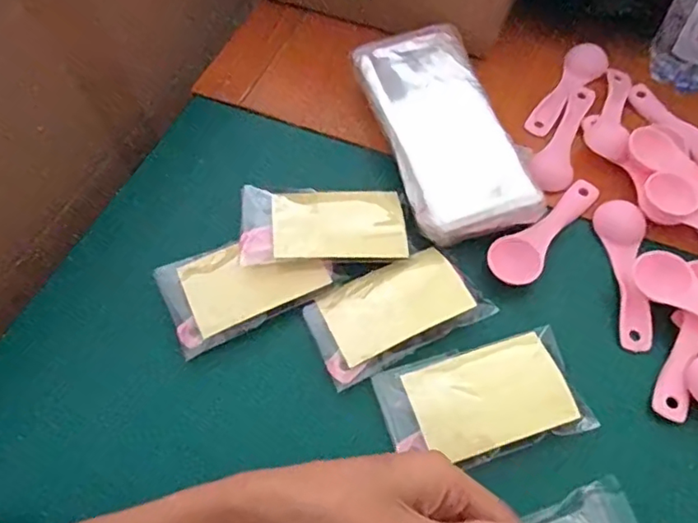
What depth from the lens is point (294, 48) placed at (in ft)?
1.681

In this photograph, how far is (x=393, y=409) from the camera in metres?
0.346

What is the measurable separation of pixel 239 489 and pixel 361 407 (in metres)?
0.109

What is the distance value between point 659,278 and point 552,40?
25.4 centimetres

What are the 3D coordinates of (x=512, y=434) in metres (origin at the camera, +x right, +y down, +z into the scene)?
(0.094, 0.100, 0.330)

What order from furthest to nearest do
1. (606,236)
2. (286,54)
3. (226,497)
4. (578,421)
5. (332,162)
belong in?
1. (286,54)
2. (332,162)
3. (606,236)
4. (578,421)
5. (226,497)

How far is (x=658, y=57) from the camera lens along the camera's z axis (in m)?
0.473

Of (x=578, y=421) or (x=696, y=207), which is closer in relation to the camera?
(x=578, y=421)

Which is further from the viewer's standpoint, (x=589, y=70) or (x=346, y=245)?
(x=589, y=70)

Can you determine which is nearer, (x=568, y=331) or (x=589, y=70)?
(x=568, y=331)

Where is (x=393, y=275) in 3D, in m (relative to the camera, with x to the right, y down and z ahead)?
(0.030, 0.009, 0.392)

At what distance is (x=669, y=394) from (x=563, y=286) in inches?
3.59

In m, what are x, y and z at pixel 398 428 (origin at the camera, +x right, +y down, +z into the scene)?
(0.030, 0.100, 0.341)

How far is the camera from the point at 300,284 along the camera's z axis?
38.3cm

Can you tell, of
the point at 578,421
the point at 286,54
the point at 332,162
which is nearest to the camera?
the point at 578,421

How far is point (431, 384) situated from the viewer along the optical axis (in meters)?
0.351

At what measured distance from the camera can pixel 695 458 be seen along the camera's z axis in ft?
1.119

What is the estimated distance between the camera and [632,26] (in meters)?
0.483

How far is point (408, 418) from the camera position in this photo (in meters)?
0.343

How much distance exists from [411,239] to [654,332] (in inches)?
6.68

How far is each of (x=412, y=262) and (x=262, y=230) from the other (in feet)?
0.345

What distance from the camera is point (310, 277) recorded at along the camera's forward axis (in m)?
0.384

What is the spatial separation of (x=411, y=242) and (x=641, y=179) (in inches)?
6.83
